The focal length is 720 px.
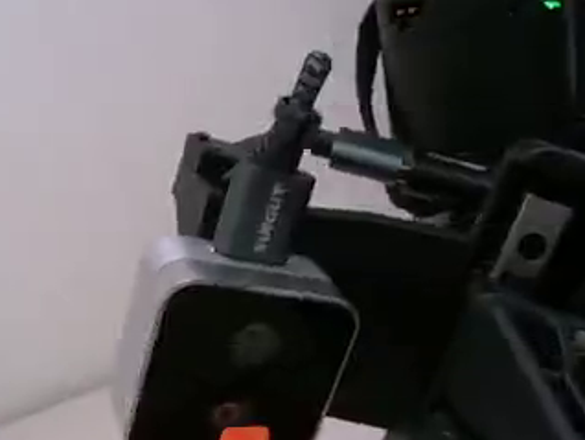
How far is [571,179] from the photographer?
5.85 inches

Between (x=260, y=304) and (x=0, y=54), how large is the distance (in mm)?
787

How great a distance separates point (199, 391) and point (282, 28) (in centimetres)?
78.6

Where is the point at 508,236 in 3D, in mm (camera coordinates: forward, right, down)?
(152, 45, 4)

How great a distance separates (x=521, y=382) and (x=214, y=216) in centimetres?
6.7

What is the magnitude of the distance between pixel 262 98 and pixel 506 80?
0.703 m

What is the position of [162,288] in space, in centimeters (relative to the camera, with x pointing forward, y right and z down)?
(13.3, -2.4, 1.3)

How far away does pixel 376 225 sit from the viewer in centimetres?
15.6

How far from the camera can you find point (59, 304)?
919 millimetres

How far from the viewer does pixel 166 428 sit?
0.458ft

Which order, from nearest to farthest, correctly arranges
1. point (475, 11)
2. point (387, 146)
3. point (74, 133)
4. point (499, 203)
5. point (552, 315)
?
point (552, 315), point (499, 203), point (387, 146), point (475, 11), point (74, 133)

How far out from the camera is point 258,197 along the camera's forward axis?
14.0 centimetres

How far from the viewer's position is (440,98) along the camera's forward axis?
0.710 ft

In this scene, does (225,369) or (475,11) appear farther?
(475,11)

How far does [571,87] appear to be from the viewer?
0.214 metres

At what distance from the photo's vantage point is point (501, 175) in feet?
0.502

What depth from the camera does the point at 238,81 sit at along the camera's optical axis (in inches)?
34.89

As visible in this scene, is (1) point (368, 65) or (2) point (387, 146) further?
(1) point (368, 65)

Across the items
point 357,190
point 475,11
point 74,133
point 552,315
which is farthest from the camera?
point 357,190

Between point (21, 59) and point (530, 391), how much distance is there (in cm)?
82.1

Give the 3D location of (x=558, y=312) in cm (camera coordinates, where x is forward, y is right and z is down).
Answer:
(13.8, 5.1, 1.8)

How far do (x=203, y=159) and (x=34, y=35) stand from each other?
0.748 metres

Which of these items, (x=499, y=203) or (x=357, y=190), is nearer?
(x=499, y=203)
